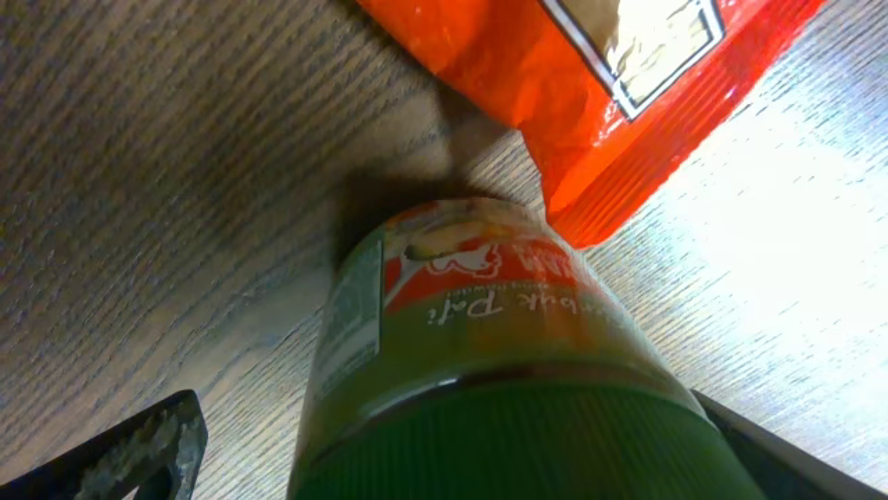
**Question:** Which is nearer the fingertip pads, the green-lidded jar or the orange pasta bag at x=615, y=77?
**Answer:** green-lidded jar

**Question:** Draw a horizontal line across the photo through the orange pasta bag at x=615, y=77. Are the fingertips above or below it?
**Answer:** below

